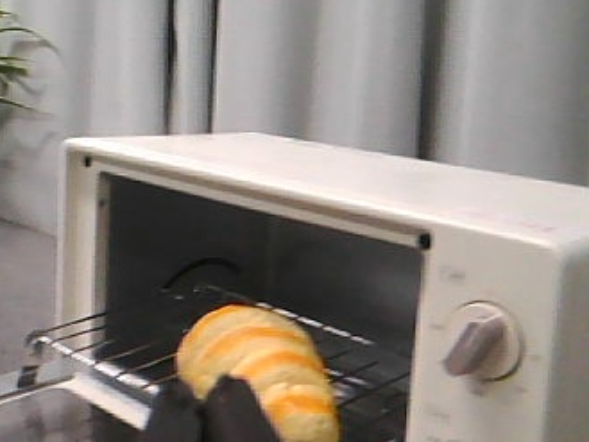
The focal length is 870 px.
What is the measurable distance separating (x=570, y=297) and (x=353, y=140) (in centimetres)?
49.4

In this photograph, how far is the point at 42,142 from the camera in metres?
1.190

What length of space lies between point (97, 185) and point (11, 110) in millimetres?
666

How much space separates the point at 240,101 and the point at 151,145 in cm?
37.4

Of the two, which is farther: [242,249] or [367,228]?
[242,249]

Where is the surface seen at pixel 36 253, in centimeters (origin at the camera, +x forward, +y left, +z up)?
(106.9, 32.1, -4.0)

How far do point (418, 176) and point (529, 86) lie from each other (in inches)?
9.82

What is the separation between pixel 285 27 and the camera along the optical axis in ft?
3.017

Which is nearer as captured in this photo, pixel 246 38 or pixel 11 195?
pixel 246 38

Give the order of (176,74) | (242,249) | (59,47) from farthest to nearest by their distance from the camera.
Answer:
(59,47)
(176,74)
(242,249)

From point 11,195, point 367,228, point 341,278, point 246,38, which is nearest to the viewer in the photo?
point 367,228

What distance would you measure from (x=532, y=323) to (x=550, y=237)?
1.57 inches

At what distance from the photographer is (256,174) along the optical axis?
51.0cm

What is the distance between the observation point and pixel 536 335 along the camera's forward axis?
15.59 inches

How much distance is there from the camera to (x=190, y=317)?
672 mm

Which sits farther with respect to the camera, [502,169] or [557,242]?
[502,169]

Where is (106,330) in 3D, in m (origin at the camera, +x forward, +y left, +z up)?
(0.634, 0.138, -0.080)

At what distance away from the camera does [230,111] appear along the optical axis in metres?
0.967

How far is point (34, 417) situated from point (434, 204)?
11.39 inches

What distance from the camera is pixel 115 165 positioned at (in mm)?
587

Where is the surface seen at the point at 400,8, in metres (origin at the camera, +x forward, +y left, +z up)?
(0.825, -0.097, 0.198)

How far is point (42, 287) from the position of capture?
92.4 centimetres

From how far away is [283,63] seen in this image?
927 mm
